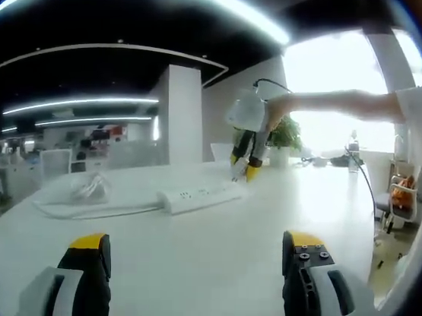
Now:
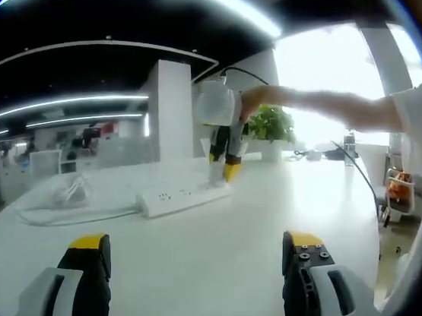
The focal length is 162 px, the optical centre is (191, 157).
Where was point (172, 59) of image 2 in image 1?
[182, 64]
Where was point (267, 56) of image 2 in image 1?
[276, 63]
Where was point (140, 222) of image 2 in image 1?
[160, 218]
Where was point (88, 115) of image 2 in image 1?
[98, 117]
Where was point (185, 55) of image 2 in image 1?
[196, 61]
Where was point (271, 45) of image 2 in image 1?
[280, 52]
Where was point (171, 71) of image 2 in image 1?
[182, 76]
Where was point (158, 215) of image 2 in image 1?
[179, 212]
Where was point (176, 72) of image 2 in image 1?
[186, 77]
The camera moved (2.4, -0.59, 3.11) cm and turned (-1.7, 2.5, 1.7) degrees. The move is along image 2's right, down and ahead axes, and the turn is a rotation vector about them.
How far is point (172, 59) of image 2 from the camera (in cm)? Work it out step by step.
Match in image 1: (182, 64)
Lens distortion: too large to triangulate
Depth ≈ 265.7 cm
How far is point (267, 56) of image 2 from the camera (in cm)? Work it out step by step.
Match in image 1: (276, 63)
Lens distortion: too large to triangulate
Depth ≈ 158.6 cm
